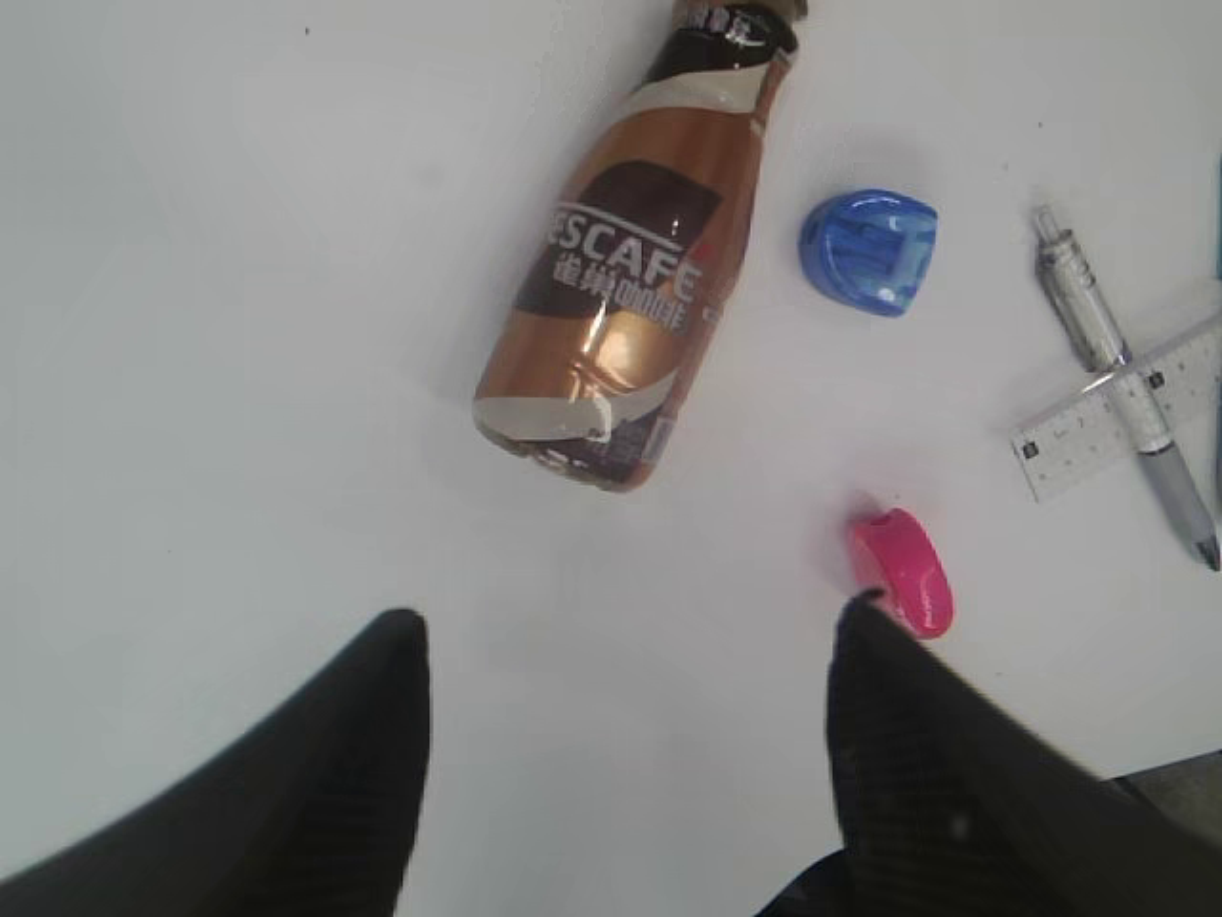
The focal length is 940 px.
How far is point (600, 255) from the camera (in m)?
0.247
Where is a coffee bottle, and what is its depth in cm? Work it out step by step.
Position in the image: (615, 289)
Edge pixels: (566, 187), (742, 263)
Size in the image = √((742 − 566)² + (263 − 187)²) = 192 px
Real size ≈ 5.3 cm
Depth = focal length × real size ÷ size in the image = 940 × 5.3 ÷ 192 = 25.9 cm
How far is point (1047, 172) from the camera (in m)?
0.316
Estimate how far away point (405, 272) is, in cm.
29.3
